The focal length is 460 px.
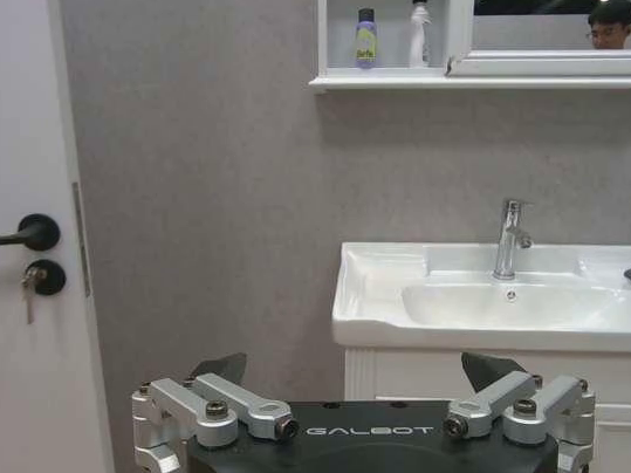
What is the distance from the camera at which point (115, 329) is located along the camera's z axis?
4.163 feet

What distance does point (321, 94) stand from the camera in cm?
110.9

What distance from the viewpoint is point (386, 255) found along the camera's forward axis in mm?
1128

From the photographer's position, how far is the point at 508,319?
100.0 cm

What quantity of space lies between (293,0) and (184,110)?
36.4 cm

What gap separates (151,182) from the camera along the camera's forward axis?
1.182 m

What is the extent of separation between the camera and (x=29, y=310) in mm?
656

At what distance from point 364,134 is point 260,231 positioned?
0.356 meters

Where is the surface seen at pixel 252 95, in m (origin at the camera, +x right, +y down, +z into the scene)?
(-0.151, -0.339, 1.125)

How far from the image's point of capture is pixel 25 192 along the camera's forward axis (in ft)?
2.072

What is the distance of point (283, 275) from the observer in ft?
3.943

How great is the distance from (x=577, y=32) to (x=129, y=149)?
1.066 m

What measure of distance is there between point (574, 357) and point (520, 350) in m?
0.084

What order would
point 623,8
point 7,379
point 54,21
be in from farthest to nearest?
1. point 623,8
2. point 7,379
3. point 54,21

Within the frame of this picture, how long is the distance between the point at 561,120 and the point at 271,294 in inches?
32.78

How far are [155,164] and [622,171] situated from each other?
3.768ft

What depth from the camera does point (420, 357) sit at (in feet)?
2.425

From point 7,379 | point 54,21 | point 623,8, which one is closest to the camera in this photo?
point 54,21

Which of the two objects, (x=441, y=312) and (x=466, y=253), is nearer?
(x=441, y=312)

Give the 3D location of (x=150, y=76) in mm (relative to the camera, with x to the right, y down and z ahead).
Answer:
(-398, -385, 1135)

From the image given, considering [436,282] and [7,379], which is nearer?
[7,379]

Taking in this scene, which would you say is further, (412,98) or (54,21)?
(412,98)

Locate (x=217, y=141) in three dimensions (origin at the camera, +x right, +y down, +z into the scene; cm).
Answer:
(-24.2, -23.4, 115.1)
